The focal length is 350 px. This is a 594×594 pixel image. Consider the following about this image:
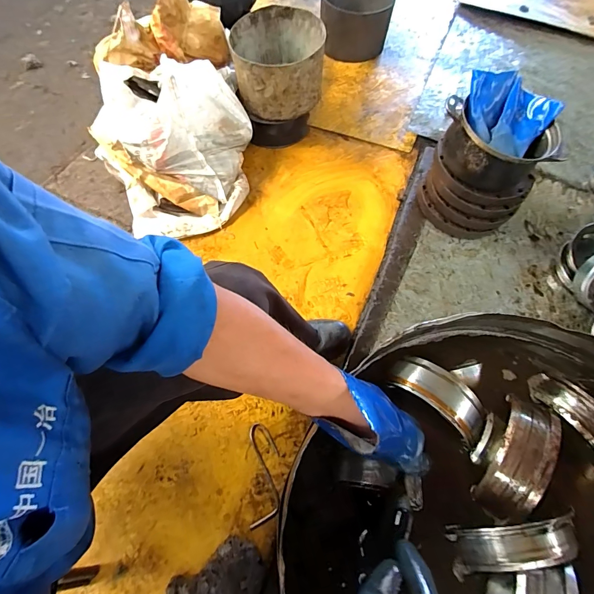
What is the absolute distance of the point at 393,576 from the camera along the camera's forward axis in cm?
31.3

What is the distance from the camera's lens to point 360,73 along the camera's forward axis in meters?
1.413

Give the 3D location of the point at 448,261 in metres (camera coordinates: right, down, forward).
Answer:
(0.421, -0.100, 1.005)

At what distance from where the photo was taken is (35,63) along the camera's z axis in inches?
54.81

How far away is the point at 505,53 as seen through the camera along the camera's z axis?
4.754 feet

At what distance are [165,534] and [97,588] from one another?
14.8 centimetres

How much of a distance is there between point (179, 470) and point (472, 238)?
0.980 m

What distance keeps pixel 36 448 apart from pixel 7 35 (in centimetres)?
211.6

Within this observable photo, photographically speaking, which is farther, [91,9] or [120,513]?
[91,9]

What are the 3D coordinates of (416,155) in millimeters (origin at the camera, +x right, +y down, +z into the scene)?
(407, -485, 1216)

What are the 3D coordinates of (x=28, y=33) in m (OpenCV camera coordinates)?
(-1.197, -1.174, 1.488)

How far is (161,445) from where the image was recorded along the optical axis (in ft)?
2.680

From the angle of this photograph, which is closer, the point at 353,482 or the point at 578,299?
the point at 353,482

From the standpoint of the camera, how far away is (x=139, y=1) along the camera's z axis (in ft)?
5.418

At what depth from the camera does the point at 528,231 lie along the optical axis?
1.057 metres

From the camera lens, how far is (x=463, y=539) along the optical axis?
43.5 cm

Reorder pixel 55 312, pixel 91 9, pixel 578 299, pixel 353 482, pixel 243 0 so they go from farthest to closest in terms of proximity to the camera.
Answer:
pixel 91 9, pixel 243 0, pixel 578 299, pixel 353 482, pixel 55 312

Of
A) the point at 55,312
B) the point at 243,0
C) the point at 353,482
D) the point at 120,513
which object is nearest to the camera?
the point at 55,312

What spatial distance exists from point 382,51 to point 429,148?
60.4 cm

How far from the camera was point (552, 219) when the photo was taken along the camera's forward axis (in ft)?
3.520

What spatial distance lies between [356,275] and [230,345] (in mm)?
741

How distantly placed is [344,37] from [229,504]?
1.631m

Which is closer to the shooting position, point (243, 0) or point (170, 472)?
point (170, 472)
